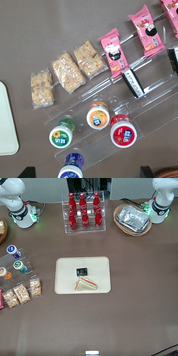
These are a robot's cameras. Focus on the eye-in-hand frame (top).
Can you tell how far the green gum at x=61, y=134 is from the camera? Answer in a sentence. It's roughly 0.443 m from the lens.
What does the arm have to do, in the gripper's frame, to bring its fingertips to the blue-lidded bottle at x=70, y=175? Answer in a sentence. It's 0.060 m to the left, 0.131 m down and 0.228 m forward.
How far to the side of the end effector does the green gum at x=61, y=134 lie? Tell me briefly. Best guess: 0.088 m to the left.
